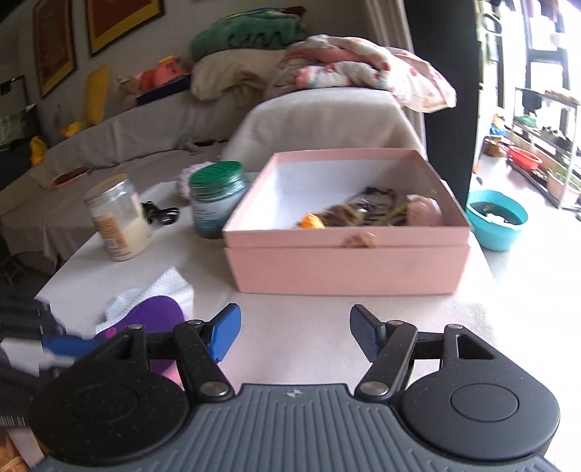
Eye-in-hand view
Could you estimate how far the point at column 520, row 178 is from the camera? Maybe 160 centimeters.
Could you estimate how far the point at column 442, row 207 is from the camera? Maybe 23 centimeters.
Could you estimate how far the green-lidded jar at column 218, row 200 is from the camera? Maybe 28 centimeters.
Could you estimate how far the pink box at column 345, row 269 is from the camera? Maybe 21 centimeters.
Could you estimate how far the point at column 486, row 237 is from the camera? Maybe 95 centimeters.
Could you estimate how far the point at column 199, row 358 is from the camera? Maybe 7 centimeters.
